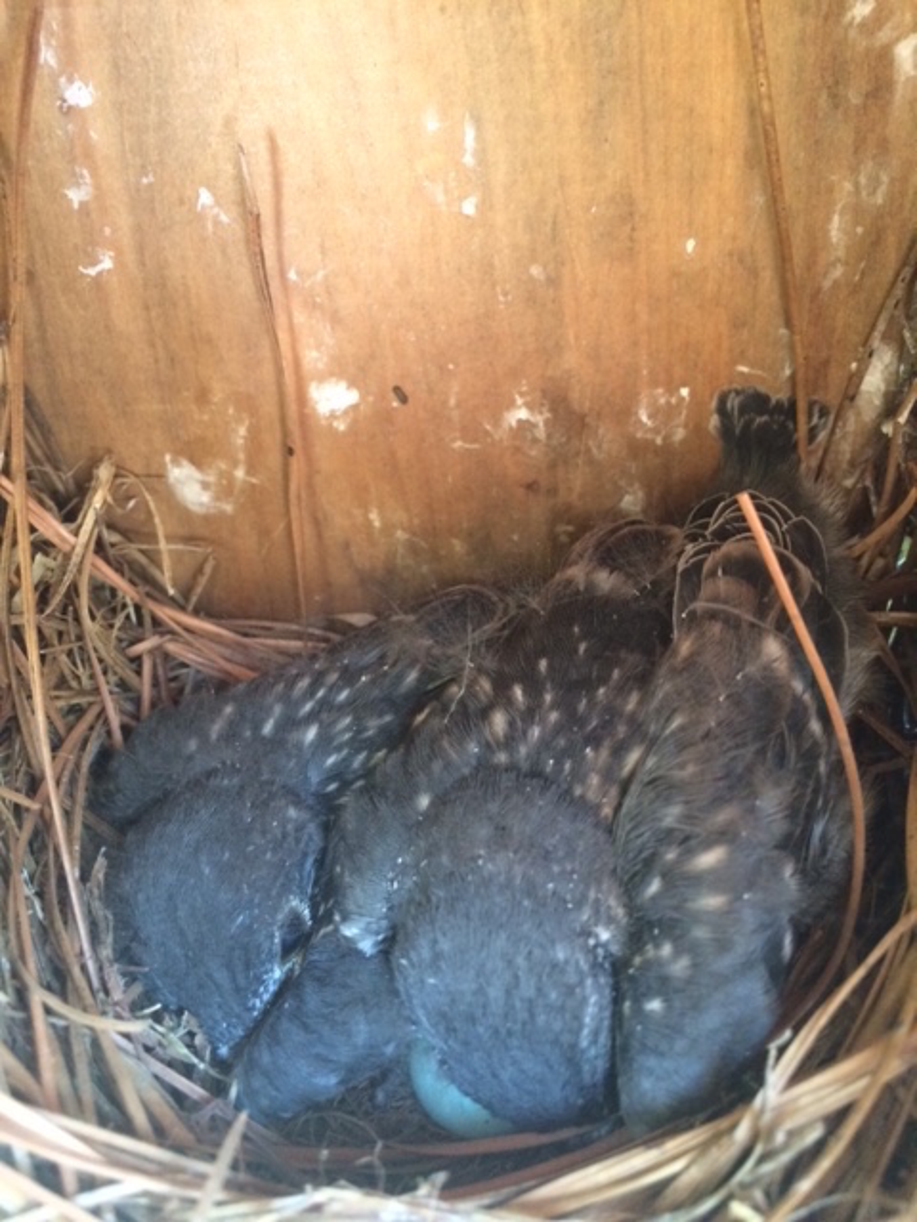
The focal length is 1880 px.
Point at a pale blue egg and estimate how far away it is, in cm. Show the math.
Location: (449, 1098)
Endpoints: (409, 1058), (488, 1137)
Apparent span = √((488 − 409)² + (1137 − 1058)²) = 112 px
Physical span ≈ 1.3 cm
Depth = focal length × physical span ÷ apparent span = 1880 × 1.3 ÷ 112 = 21.8 cm
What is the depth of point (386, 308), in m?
0.234
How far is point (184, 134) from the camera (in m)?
0.223
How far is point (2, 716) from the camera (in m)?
0.237
